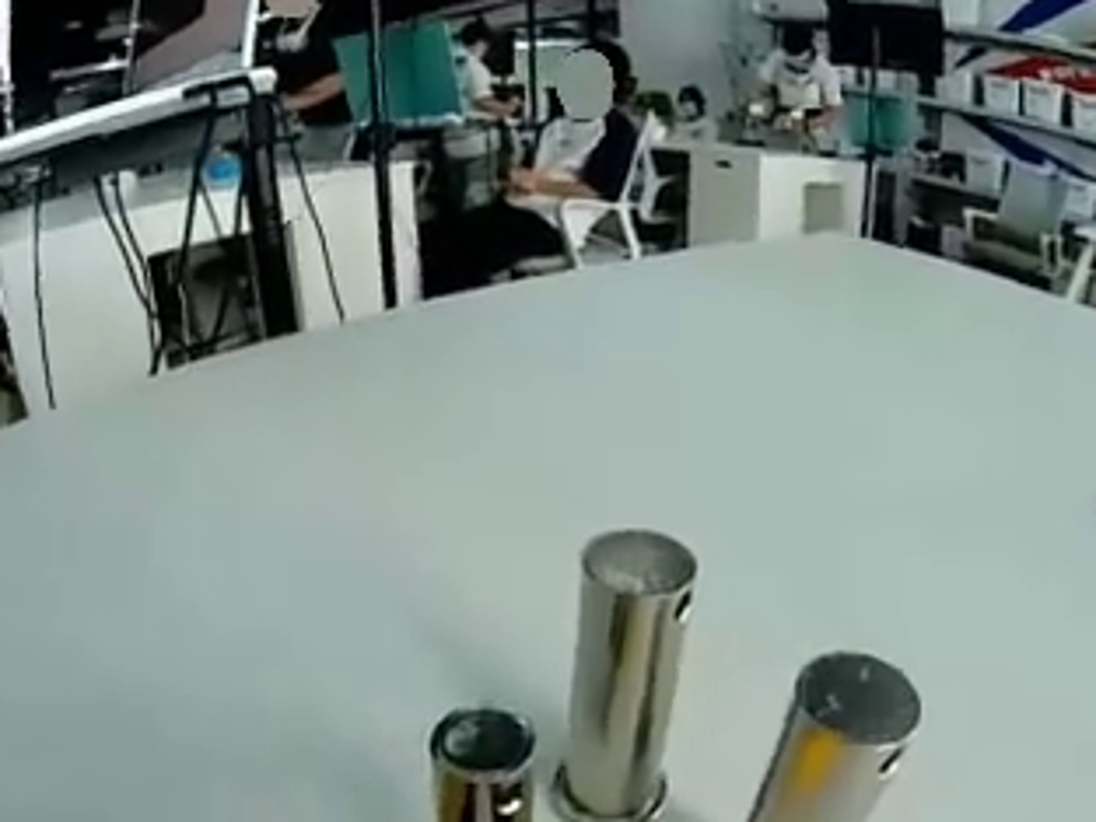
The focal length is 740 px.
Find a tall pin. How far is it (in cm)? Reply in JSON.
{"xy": [628, 673], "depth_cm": 12.4}
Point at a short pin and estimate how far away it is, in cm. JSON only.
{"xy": [481, 785], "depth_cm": 9.2}
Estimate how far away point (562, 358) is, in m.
0.40
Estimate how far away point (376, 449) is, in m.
0.31
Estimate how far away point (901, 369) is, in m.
0.38
